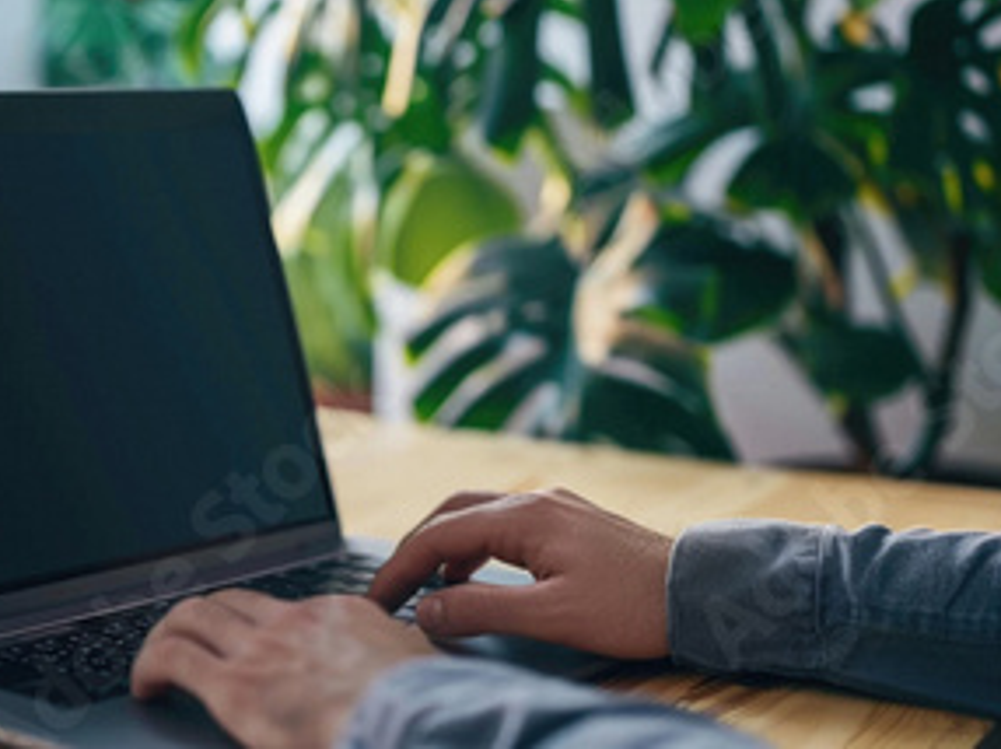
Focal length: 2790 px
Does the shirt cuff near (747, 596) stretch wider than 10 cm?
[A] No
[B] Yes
[A] No
